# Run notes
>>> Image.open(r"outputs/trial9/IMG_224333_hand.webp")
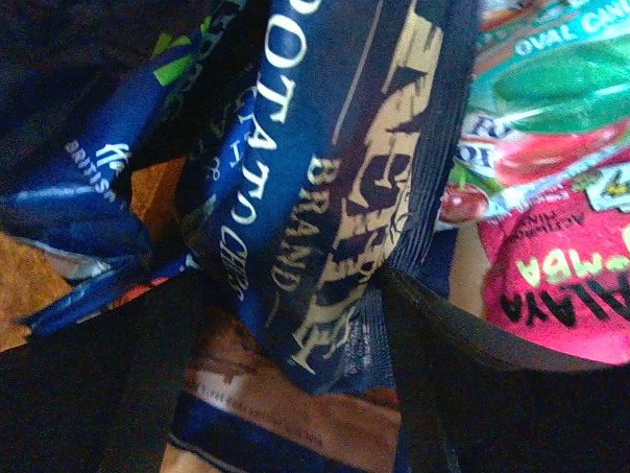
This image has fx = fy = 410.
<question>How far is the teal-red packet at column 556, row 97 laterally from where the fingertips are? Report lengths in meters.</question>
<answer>Right by 0.082 m.</answer>
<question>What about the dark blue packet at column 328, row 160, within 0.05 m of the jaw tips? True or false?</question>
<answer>False.</answer>
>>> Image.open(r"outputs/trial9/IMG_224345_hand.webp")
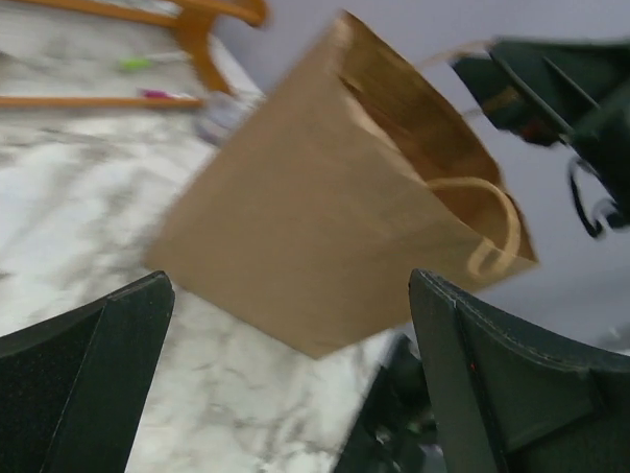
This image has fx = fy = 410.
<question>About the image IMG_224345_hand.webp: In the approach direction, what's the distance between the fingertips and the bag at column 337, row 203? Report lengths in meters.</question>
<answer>Around 0.131 m.</answer>
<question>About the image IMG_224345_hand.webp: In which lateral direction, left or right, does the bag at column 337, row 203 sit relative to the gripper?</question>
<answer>Right.</answer>
